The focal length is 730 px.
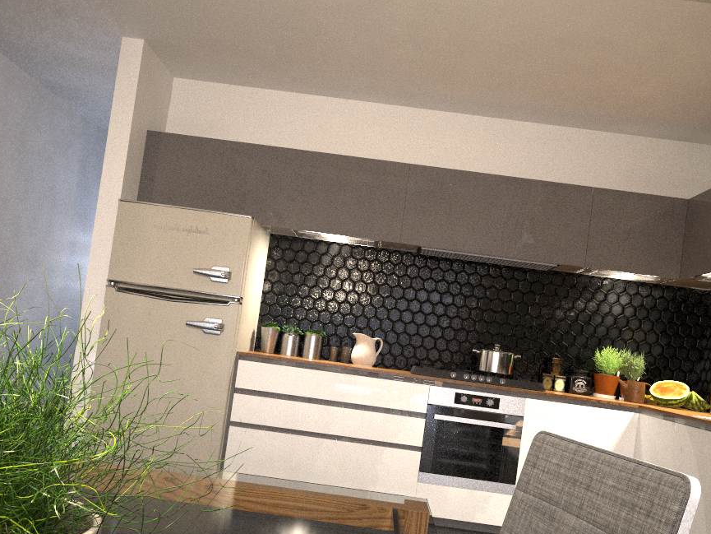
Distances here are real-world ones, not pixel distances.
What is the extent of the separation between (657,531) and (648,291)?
14.5ft

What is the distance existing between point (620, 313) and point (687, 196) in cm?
95

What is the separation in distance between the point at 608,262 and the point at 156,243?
284cm

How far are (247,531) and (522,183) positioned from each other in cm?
397

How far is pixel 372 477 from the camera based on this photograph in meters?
4.34

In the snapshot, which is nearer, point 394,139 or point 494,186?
point 494,186

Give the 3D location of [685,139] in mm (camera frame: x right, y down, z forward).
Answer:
(2279, -879, 5054)

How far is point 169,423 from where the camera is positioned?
14.1ft

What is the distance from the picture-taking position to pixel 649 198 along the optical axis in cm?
471

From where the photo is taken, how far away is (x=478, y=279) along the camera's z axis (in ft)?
16.5

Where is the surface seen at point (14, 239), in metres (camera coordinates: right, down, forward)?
(-2.64, -0.21, 5.73)

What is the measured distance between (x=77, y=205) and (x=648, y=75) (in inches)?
196

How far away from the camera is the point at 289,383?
4.41m

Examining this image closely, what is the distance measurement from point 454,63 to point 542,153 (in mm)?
1144

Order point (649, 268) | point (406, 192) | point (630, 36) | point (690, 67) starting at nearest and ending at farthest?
point (630, 36) → point (690, 67) → point (649, 268) → point (406, 192)

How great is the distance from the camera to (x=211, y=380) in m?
4.34

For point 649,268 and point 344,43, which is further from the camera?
point 649,268

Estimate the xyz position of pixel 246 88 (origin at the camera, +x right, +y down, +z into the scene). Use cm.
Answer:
(-77, -126, 526)

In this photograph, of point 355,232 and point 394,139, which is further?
point 394,139

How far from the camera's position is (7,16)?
461 centimetres

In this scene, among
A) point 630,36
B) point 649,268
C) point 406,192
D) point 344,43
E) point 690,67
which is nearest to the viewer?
point 630,36

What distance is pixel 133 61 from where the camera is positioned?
4644 mm

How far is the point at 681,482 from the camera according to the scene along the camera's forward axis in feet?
2.88
